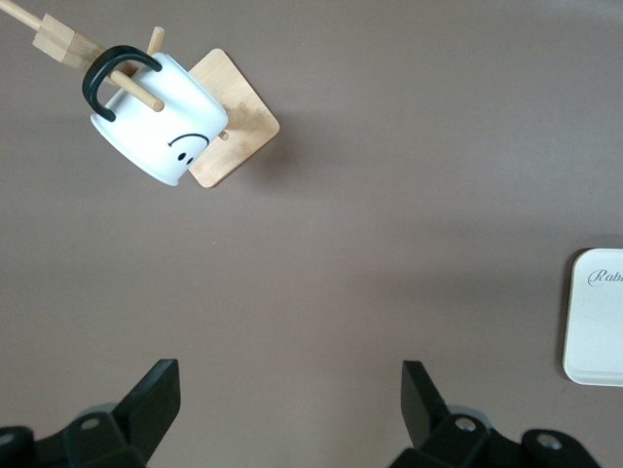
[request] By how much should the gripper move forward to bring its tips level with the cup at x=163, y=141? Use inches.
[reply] 5.9
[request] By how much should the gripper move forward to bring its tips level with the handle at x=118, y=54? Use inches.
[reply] 5.0
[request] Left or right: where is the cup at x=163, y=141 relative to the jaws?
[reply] left
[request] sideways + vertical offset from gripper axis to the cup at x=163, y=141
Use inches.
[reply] 4.4 to the left and 5.0 up
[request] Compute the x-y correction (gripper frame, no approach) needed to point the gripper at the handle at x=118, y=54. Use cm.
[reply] 13.5 to the left and 18.7 up
